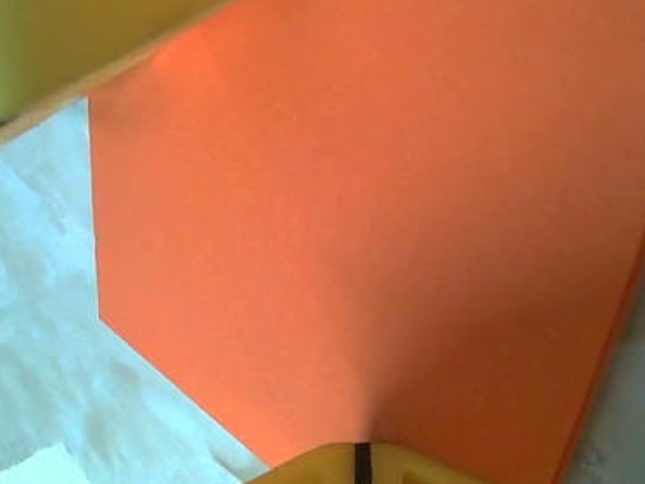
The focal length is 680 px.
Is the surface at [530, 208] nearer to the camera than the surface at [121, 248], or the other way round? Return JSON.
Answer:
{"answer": "surface at [530, 208]"}
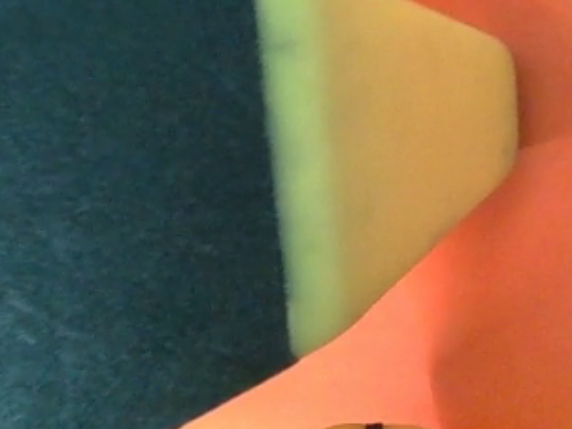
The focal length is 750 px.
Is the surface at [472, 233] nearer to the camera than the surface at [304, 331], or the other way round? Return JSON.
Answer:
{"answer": "surface at [304, 331]"}
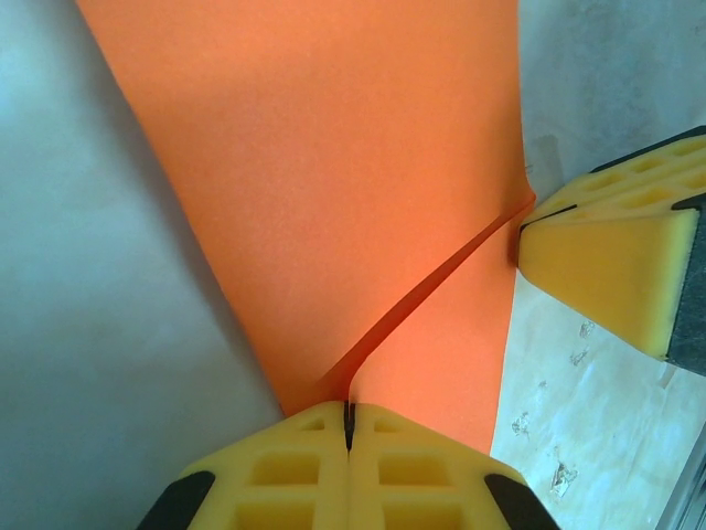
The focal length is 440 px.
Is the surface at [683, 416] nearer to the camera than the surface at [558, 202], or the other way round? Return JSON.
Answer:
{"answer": "surface at [558, 202]"}
